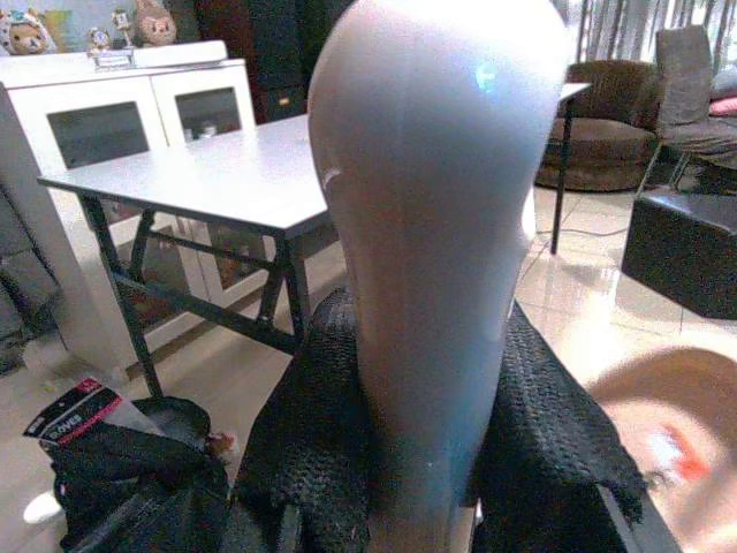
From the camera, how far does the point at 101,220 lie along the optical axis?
2.994 feet

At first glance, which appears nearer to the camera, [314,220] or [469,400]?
[469,400]

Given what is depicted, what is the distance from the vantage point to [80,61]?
110.6 cm

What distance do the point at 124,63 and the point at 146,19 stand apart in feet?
1.281

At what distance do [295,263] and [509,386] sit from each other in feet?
1.829

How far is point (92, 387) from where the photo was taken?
77.5 centimetres

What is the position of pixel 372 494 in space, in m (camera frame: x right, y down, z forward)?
(0.000, 0.032, 0.070)

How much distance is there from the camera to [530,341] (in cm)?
7.3

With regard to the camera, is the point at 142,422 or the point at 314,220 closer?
the point at 314,220

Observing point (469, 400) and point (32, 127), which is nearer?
point (469, 400)

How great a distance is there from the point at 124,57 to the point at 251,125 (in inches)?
16.55

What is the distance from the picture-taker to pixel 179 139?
1.319 meters

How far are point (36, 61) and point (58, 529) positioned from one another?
0.997 metres

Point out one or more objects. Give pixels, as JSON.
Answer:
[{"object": "broom handle", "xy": [432, 232]}]

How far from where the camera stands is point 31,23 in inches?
47.28

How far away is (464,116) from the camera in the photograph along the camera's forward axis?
0.061m

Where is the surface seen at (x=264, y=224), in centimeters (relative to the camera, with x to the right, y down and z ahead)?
(-12.4, -6.2, 54.4)

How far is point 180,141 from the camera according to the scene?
1.323m
